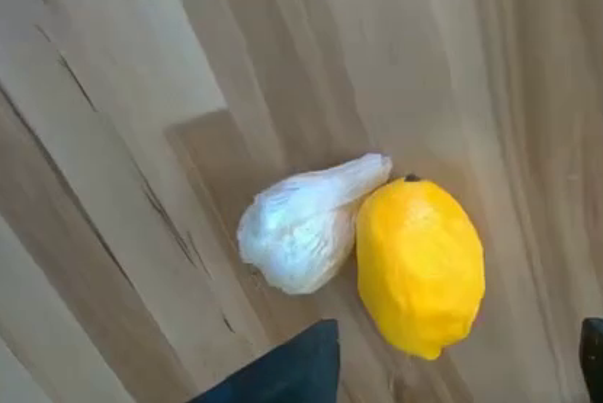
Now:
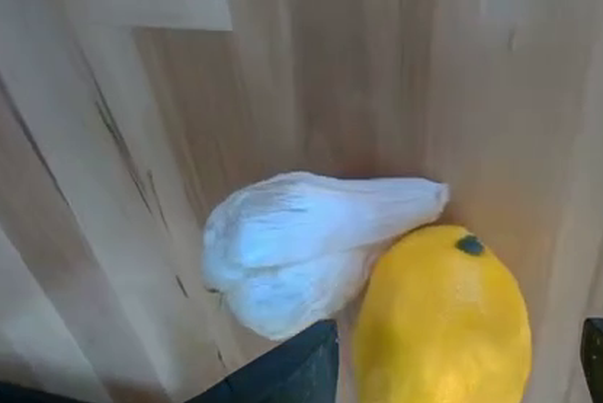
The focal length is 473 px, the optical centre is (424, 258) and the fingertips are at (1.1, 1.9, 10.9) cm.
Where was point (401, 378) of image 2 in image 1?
[392, 271]
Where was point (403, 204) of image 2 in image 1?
[362, 172]
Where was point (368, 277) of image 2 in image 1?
[354, 229]
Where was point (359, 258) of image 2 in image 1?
[344, 216]
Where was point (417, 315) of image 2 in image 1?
[390, 225]
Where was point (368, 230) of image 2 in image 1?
[344, 193]
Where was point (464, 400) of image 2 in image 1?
[441, 272]
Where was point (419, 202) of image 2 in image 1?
[372, 169]
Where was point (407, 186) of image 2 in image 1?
[363, 160]
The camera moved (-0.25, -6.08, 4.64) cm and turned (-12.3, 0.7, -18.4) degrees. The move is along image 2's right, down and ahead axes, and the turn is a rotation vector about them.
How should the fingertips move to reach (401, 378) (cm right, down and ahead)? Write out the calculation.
In image 1: (392, 271)
Lens distortion: small
Corrected for the turn = (392, 271) rotated by (12.3, -0.7, 18.4) degrees = (400, 158)
Parallax in y = 158 - 378 = -220 px
Pixels from centre = 158 - 258 = -100 px
Depth = (focal length · move down - pixels from centre · move ahead) / parallax = (473 · (-6.08) - (-100) · 4.64) / (-220) = (-2875.84 - (-464)) / (-220) = -2411.84 / (-220) = 11.0 cm
Right of the camera = (x - centre x) · depth / focal length = (401 - 424) · 11.0 / 473 = -0.5 cm
Down from the camera = (y - centre y) · depth / focal length = (378 - 258) · 11.0 / 473 = 2.8 cm
From the fingertips = (right, down, depth) - fingertips = (-0.5, 2.8, 11.0) - (1.1, 1.9, 10.9) = (-1.6, 0.9, 0.1) cm
Would closing now pinch that exact spot? yes
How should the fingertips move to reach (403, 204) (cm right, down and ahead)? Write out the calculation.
In image 1: (362, 172)
Lens distortion: small
Corrected for the turn = (362, 172) rotated by (12.3, -0.7, 18.4) degrees = (401, 45)
Parallax in y = 45 - 204 = -159 px
Pixels from centre = 45 - 258 = -213 px
Depth = (focal length · move down - pixels from centre · move ahead) / parallax = (473 · (-6.08) - (-213) · 4.64) / (-159) = (-2875.84 - (-988.32)) / (-159) = -1887.52 / (-159) = 11.9 cm
Right of the camera = (x - centre x) · depth / focal length = (403 - 424) · 11.9 / 473 = -0.5 cm
Down from the camera = (y - centre y) · depth / focal length = (204 - 258) · 11.9 / 473 = -1.4 cm
From the fingertips = (right, down, depth) - fingertips = (-0.5, -1.4, 11.9) - (1.1, 1.9, 10.9) = (-1.6, -3.3, 1.0) cm
Would closing now pinch that exact spot? no
